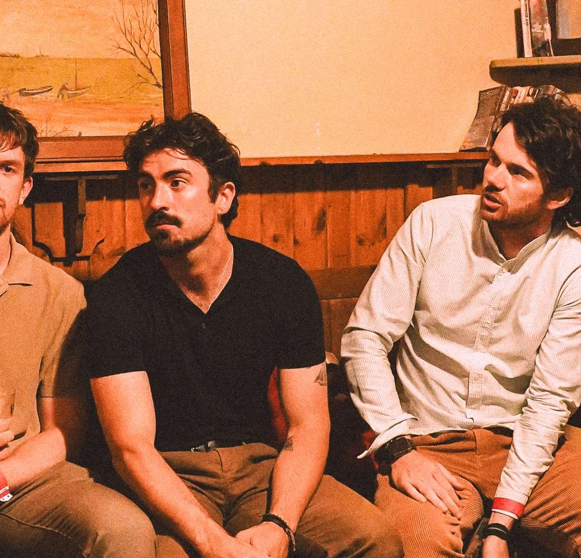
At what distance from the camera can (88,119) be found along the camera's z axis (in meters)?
3.10

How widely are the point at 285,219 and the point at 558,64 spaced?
3.45 feet

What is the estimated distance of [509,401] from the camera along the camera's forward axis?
107 inches

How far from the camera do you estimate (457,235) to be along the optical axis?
9.09 feet

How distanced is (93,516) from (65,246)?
1.10 meters

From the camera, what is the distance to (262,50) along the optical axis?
3.37 m

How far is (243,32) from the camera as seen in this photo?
3.34m

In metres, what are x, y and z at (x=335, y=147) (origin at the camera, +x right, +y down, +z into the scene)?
(0.14, -0.42, 3.52)

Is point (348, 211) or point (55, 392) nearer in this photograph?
point (55, 392)

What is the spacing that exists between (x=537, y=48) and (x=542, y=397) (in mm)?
1475

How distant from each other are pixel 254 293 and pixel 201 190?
0.26 meters

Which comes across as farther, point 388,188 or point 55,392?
point 388,188

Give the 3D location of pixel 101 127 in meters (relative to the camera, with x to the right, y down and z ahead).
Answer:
(-0.53, -0.42, 3.12)

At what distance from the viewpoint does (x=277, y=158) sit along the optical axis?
10.9 feet

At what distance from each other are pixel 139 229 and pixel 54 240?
26 cm

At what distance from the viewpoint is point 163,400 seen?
2474 mm

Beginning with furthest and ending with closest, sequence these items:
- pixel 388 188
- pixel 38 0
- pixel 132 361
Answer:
pixel 388 188 > pixel 38 0 > pixel 132 361

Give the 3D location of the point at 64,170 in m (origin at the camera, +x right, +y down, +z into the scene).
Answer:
(-0.61, -0.29, 3.00)

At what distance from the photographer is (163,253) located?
248 cm

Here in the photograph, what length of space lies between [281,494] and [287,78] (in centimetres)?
151

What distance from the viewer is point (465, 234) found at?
277 cm

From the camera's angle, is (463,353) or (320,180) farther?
(320,180)

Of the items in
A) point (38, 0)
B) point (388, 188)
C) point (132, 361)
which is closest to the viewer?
point (132, 361)
